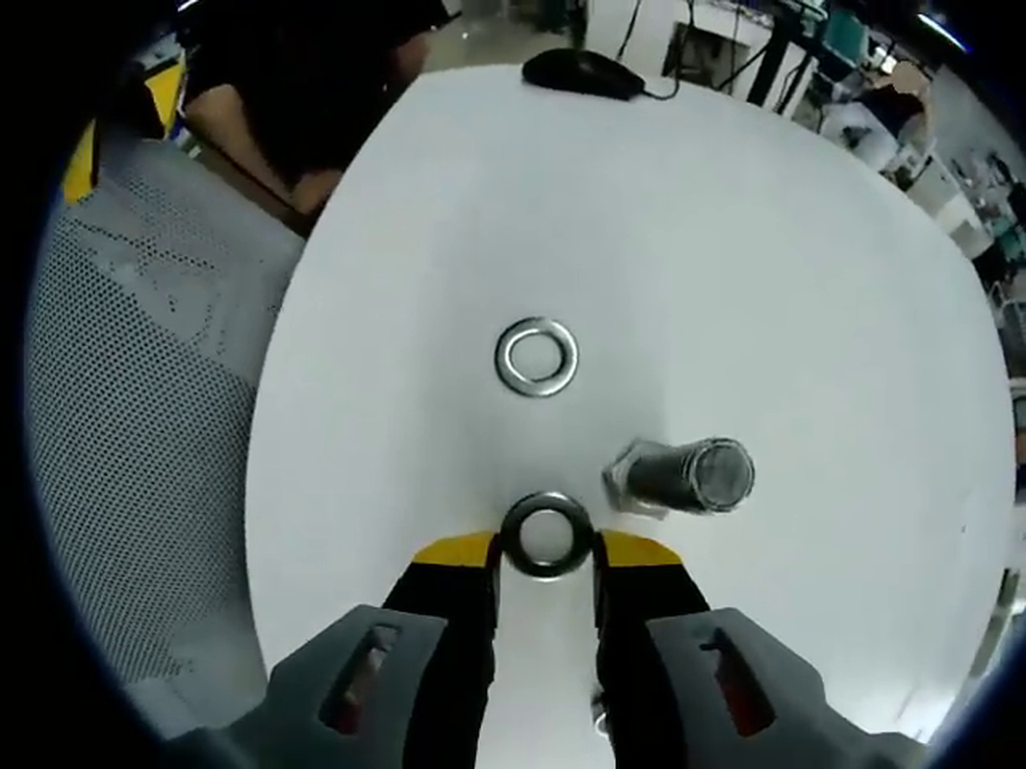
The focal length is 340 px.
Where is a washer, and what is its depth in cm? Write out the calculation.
Pixel: (533, 327)
Endpoints: (496, 357), (577, 357)
Size in the image = 577 − 496 = 81 px
Physical size ≈ 3.5 cm
Depth = focal length × physical size / size in the image = 340 × 3.5 / 81 = 14.7 cm
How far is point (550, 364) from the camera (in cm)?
14.5
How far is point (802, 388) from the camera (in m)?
0.141
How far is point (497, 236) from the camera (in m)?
0.166
